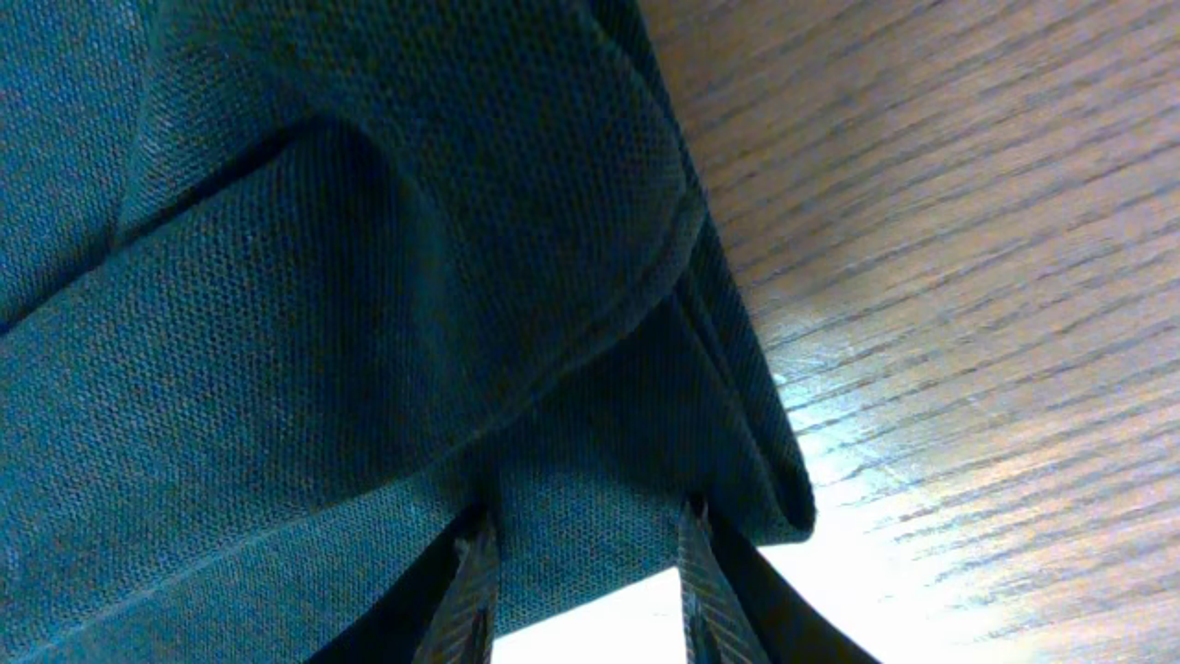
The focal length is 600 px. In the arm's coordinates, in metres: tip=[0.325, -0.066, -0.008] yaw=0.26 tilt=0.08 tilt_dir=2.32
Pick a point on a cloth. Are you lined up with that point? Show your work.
Cloth: at (375, 314)
Going straight down, the gripper lands at: (583, 545)
Offset right in the picture ≈ -0.029 m
Offset up in the picture ≈ 0.038 m
Picture right, in the arm's axes = (cos(yaw), sin(yaw)) = (cos(0.26), sin(0.26)) = (0.966, 0.257)
Picture up, in the arm's axes = (-sin(yaw), cos(yaw)) = (-0.257, 0.966)
Move = offset right × picture right + offset up × picture up = -0.029 × (0.966, 0.257) + 0.038 × (-0.257, 0.966) = (-0.038, 0.029) m
New position = tip + move = (0.325, -0.066) + (-0.038, 0.029) = (0.287, -0.037) m
Length of the move = √((-0.038)² + 0.029²) = 0.048 m
Lined up (within 0.02 m)? 0.048 ≥ 0.02, so no
